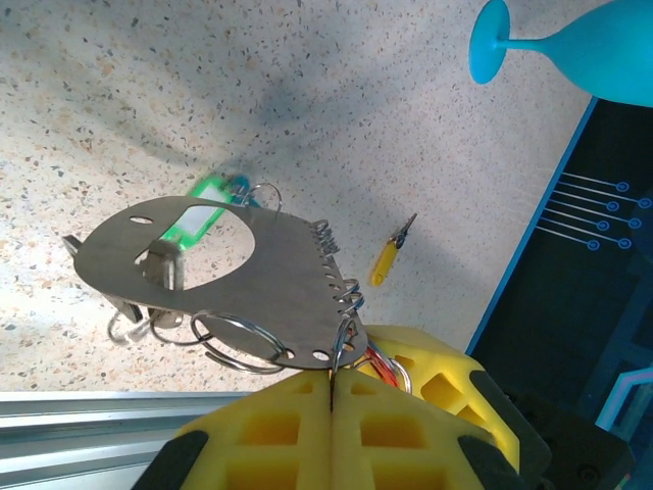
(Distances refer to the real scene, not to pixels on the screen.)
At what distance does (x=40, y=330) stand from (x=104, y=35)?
14.3cm

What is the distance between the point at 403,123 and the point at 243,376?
0.805ft

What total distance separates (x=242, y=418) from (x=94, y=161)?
6.52 inches

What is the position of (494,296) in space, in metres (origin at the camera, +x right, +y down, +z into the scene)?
(0.301, 0.093, 0.709)

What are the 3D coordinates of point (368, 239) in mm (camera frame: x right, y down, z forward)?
(38, -5, 361)

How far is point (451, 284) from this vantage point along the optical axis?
53.1 centimetres

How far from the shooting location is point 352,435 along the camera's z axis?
63 mm

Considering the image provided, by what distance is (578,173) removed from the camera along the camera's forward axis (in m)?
0.715

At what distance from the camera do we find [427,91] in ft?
1.130

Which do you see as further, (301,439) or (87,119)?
(87,119)

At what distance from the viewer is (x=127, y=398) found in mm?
248

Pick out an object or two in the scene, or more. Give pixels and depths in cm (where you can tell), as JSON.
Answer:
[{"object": "yellow key", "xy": [389, 258], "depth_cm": 39.2}, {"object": "keyring", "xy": [292, 287]}, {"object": "counter", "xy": [153, 92], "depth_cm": 19.3}, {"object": "green tag", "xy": [198, 212]}]

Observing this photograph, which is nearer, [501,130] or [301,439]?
[301,439]

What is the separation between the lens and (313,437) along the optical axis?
0.206ft

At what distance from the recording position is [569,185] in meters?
0.716

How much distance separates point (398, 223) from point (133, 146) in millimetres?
254

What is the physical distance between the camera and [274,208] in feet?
0.893

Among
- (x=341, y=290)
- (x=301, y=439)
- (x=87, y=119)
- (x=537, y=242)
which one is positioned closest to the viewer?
(x=301, y=439)
